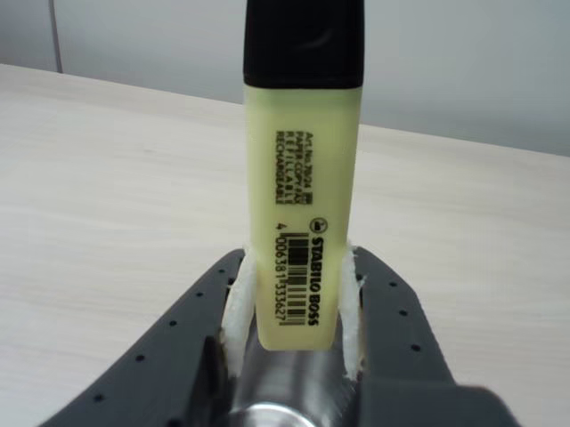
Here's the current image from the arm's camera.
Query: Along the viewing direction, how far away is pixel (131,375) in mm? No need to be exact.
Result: 65
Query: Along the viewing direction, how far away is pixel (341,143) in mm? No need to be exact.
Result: 93
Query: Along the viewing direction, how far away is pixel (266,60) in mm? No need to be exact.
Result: 85
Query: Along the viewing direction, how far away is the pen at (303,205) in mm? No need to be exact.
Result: 100
